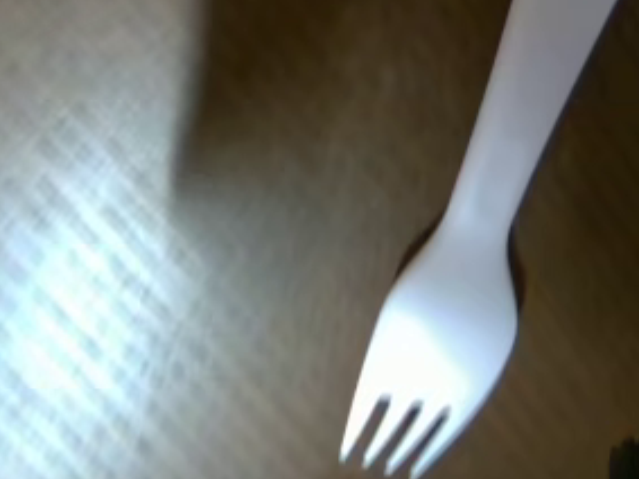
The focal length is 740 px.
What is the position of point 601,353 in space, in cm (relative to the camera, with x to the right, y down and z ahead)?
(5.6, 2.3, 14.9)

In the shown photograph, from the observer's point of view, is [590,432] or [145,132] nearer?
[145,132]

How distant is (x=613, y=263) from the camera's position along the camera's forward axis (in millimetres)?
142

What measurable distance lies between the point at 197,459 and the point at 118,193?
6.1 cm

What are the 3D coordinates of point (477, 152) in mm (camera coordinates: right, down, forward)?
(28, -16, 132)

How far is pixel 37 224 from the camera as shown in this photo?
0.139 meters

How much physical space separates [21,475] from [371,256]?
0.092 metres

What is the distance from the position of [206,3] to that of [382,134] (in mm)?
39

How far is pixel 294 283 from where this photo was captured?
143mm

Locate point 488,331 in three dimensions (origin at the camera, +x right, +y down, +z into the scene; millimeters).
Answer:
(32, 17, 140)

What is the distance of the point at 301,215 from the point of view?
13.8 cm

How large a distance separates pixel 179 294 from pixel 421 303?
0.047 m

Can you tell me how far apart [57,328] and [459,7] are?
0.323 ft

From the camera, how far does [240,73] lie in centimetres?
12.9

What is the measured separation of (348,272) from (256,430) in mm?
41

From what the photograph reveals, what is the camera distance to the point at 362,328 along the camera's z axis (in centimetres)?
14.7

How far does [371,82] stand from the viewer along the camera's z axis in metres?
0.129

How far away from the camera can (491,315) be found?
0.456ft

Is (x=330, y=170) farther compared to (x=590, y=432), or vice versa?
(x=590, y=432)

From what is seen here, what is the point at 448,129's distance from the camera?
0.132 metres
